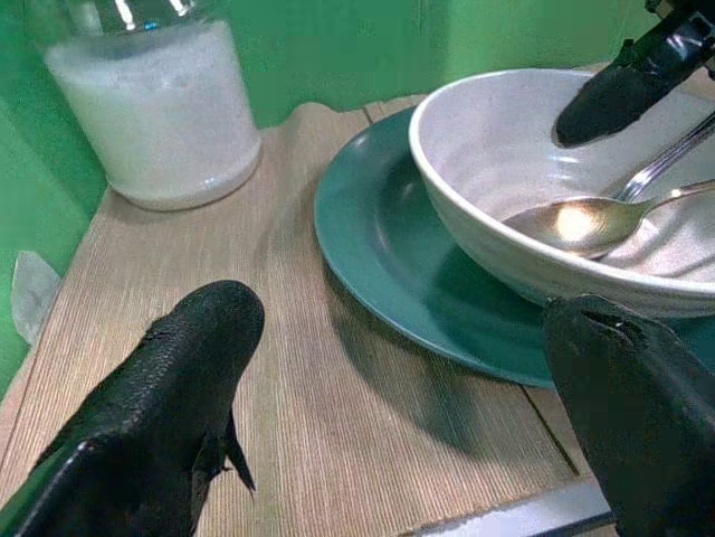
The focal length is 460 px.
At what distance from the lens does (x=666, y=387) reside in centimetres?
6.3

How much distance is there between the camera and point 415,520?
158 millimetres

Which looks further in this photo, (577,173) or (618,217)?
(577,173)

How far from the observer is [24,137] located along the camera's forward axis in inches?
10.02

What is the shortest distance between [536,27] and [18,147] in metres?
0.387

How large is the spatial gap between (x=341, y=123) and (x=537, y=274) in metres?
0.261

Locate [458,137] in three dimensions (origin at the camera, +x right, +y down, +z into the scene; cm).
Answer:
(5.0, -6.7, 23.3)

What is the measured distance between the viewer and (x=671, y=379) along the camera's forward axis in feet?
0.208

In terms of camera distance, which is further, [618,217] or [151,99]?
[151,99]

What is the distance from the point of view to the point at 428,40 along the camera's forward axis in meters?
0.370

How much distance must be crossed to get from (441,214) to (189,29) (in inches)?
7.56

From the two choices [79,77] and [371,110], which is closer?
[79,77]

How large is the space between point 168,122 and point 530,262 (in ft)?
0.733

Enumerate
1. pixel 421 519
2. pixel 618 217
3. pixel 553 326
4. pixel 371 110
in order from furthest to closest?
pixel 371 110 → pixel 618 217 → pixel 421 519 → pixel 553 326

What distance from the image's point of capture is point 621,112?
0.210 metres

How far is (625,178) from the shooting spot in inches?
9.17

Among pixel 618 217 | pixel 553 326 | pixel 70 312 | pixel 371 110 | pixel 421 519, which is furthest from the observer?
pixel 371 110

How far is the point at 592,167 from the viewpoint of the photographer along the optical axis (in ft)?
0.791

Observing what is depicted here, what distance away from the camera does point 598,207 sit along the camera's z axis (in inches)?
8.20

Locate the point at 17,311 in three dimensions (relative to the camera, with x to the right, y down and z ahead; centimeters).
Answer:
(-17.3, 2.2, 22.8)

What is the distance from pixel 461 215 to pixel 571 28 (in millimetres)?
338

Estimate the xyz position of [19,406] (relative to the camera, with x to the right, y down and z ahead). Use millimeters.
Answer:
(-154, 63, 205)

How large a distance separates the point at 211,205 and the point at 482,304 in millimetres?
194
